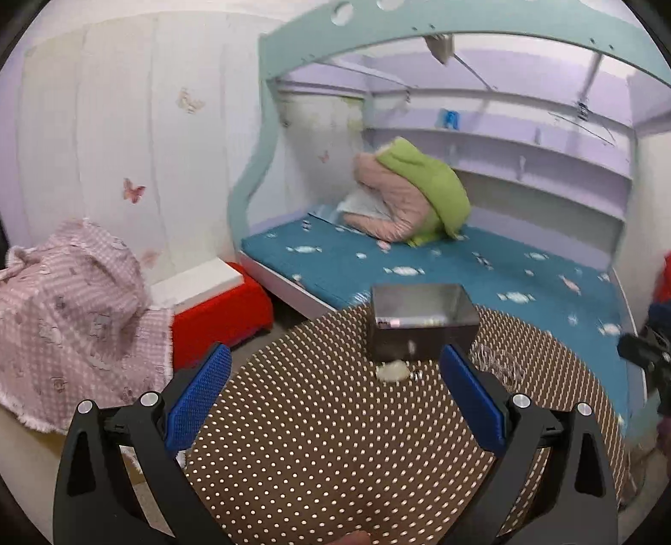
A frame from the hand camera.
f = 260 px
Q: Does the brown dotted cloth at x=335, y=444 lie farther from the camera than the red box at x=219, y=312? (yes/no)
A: no
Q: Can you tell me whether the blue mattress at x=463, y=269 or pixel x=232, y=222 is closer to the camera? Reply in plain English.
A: When the blue mattress at x=463, y=269 and pixel x=232, y=222 are compared by distance to the camera, the closer is the blue mattress at x=463, y=269.
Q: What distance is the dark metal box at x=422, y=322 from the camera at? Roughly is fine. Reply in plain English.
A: From the viewpoint of this photo, the dark metal box at x=422, y=322 is 0.30m away.
